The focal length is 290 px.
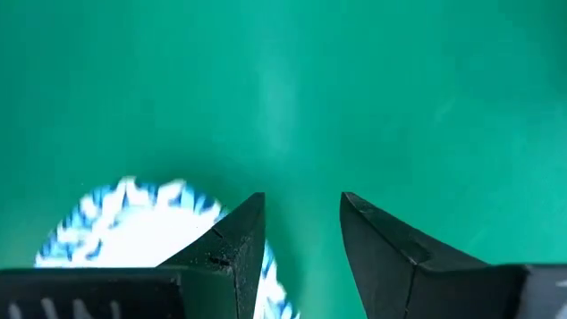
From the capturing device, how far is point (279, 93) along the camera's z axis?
21.0cm

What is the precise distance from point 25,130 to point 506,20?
369 mm

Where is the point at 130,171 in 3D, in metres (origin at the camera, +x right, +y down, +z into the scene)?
(-0.123, 0.009, 0.231)

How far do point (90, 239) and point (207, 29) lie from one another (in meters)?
0.169

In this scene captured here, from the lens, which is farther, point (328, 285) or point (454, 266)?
point (328, 285)

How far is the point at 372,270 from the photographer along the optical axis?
3.14 inches

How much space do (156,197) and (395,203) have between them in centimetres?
16.2

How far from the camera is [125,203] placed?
0.620ft

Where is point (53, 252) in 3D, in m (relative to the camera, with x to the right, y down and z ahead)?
(-0.158, 0.064, 0.196)

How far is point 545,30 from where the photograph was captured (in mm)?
184

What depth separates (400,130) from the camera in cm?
20.2

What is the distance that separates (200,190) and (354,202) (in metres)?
0.156

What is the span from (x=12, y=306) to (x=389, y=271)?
0.070 metres

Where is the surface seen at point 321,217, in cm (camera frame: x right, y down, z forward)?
(2.8, 4.3, 21.4)

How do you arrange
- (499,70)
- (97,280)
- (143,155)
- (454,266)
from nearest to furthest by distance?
(97,280) → (454,266) → (499,70) → (143,155)

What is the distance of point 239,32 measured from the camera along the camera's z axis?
210 mm

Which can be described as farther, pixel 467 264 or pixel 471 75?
pixel 471 75

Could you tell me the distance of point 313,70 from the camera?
205 mm

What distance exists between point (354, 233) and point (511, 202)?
0.169 m

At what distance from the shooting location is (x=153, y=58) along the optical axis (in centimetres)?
22.0

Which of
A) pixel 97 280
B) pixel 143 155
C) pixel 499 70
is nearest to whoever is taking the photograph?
pixel 97 280

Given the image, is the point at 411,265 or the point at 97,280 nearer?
the point at 97,280

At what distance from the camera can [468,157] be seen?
198 mm
